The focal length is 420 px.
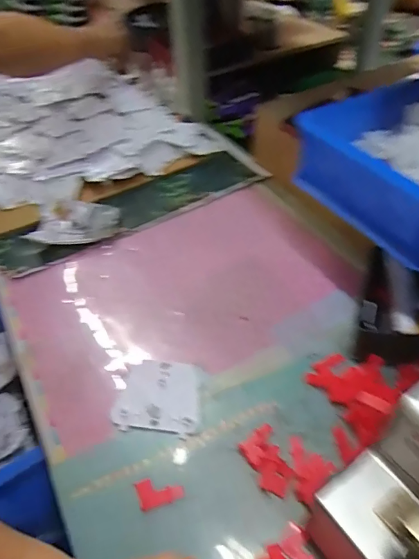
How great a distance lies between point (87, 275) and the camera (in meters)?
0.535

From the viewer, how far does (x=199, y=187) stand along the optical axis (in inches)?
25.92

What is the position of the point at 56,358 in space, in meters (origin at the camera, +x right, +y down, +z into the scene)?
(-0.166, 0.086, 0.453)

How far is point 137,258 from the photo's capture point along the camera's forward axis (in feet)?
1.809

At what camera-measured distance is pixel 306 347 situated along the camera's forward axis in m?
0.440

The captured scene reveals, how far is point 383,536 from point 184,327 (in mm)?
275

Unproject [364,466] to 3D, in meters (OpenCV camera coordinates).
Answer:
(0.103, 0.124, 0.276)

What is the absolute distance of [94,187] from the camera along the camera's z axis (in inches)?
25.23

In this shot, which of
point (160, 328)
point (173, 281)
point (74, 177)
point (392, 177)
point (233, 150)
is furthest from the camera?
point (233, 150)

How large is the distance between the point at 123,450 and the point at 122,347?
0.118 meters

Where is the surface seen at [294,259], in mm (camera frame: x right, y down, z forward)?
(108, -25, 528)

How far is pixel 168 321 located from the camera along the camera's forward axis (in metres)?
0.477

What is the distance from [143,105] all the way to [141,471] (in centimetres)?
67.4

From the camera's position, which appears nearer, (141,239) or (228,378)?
(228,378)

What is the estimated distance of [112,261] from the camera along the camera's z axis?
55.0cm

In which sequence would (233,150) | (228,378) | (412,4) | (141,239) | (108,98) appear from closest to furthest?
(228,378)
(141,239)
(233,150)
(108,98)
(412,4)

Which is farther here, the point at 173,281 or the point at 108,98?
the point at 108,98

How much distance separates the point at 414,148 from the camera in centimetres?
39.5

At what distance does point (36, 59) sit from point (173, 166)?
0.242 metres

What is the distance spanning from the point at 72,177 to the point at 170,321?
0.312m

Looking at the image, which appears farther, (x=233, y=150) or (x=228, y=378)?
(x=233, y=150)

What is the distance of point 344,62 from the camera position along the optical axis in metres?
1.001

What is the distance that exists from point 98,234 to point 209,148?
0.861 feet
